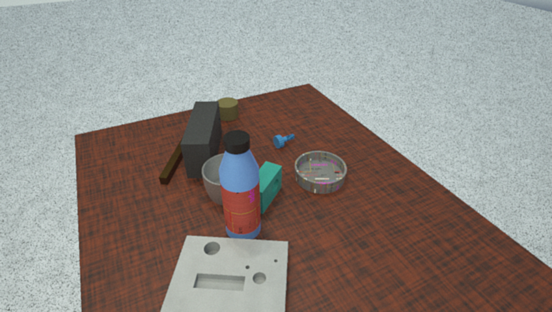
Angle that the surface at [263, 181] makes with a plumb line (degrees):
90 deg
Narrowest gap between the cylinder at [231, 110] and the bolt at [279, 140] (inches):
4.7 inches
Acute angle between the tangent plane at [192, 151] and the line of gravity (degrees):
0 deg
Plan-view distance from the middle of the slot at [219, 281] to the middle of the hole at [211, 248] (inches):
1.9 inches
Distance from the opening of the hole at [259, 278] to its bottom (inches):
0.4 inches
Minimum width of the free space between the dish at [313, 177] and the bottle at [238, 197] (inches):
3.7 inches
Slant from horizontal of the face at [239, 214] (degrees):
90 deg
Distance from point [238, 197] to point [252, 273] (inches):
3.5 inches
